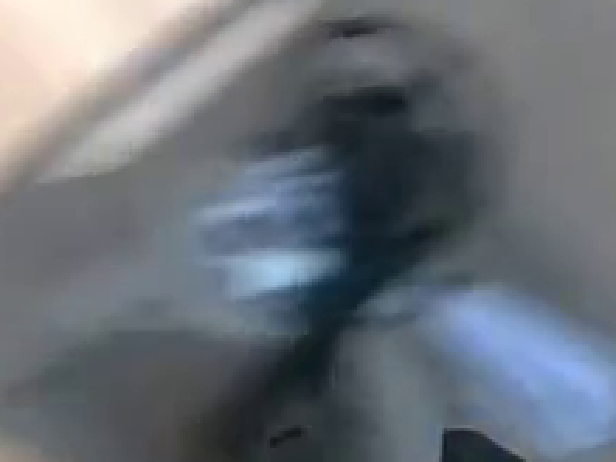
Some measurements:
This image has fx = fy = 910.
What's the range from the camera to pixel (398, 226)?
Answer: Its depth is about 23.2 centimeters.
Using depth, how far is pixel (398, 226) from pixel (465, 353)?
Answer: My estimate is 3.6 centimeters.
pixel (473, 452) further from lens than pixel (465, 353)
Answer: No.
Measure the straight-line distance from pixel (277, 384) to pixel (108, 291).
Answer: roughly 4.8 centimeters
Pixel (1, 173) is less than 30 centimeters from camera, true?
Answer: Yes.
